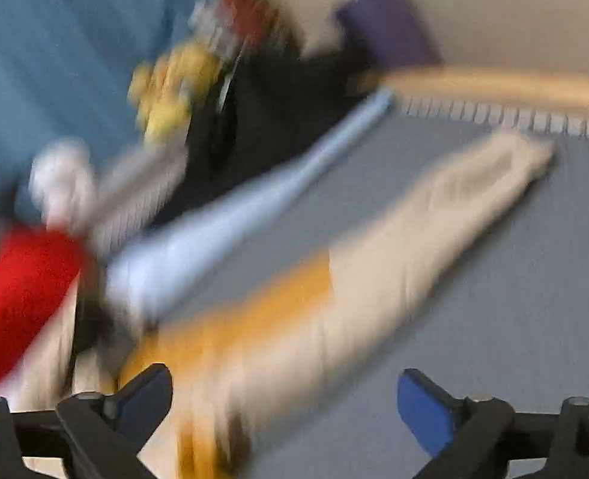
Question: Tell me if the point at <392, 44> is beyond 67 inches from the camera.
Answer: Nope.

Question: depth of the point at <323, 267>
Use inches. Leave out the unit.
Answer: 24

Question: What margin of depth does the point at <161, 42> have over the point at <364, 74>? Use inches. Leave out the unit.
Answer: 35

